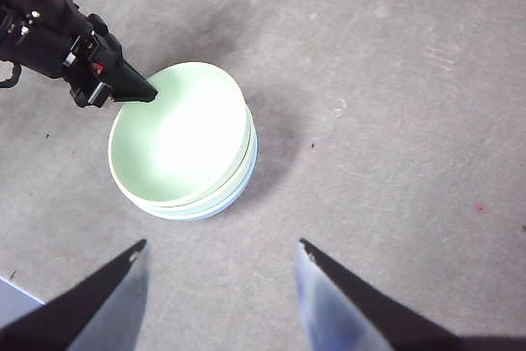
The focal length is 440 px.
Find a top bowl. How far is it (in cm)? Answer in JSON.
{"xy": [175, 145], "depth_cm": 43.1}
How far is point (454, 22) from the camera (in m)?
0.469
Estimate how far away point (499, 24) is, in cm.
45.8
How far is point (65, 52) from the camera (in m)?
0.357
